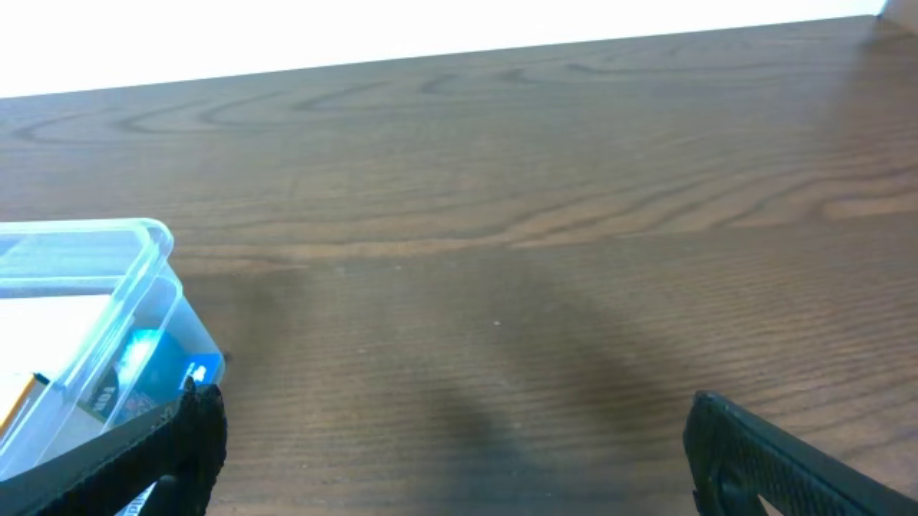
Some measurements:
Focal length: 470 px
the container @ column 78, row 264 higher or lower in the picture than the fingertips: higher
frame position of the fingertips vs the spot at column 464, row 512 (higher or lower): higher
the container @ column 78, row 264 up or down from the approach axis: down
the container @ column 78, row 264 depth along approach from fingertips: 5 inches
